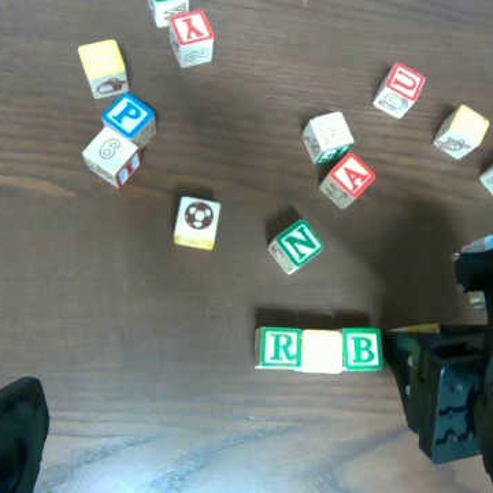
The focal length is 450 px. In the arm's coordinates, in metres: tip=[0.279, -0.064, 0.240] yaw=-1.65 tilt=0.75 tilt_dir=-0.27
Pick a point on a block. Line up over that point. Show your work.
Block: pixel (100, 54)
Spot straight below the gripper: (196, 381)
Offset right in the picture ≈ -0.089 m
Offset up in the picture ≈ 0.245 m
Picture right, in the arm's axes = (cos(yaw), sin(yaw)) = (cos(-1.65), sin(-1.65)) = (-0.079, -0.997)
Picture up, in the arm's axes = (-sin(yaw), cos(yaw)) = (0.997, -0.079)
Move = offset right × picture right + offset up × picture up = -0.089 × (-0.079, -0.997) + 0.245 × (0.997, -0.079) = (0.251, 0.069) m
Goal = tip + move = (0.279, -0.064) + (0.251, 0.069) = (0.530, 0.005) m
Length of the move = √(0.251² + 0.069²) = 0.260 m
Lined up before moving (within 0.02 m)? 0.260 ≥ 0.02, so no
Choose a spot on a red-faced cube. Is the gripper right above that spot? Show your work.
Red-faced cube: pixel (351, 177)
Spot straight below the gripper: (196, 381)
Offset right in the picture ≈ 0.114 m
Offset up in the picture ≈ 0.159 m
Picture right, in the arm's axes = (cos(yaw), sin(yaw)) = (cos(-1.65), sin(-1.65)) = (-0.079, -0.997)
Picture up, in the arm's axes = (-sin(yaw), cos(yaw)) = (0.997, -0.079)
Move = offset right × picture right + offset up × picture up = 0.114 × (-0.079, -0.997) + 0.159 × (0.997, -0.079) = (0.150, -0.126) m
Goal = tip + move = (0.279, -0.064) + (0.150, -0.126) = (0.429, -0.190) m
Length of the move = √(0.150² + (-0.126)²) = 0.196 m
Lined up (within 0.02 m)? 0.196 ≥ 0.02, so no
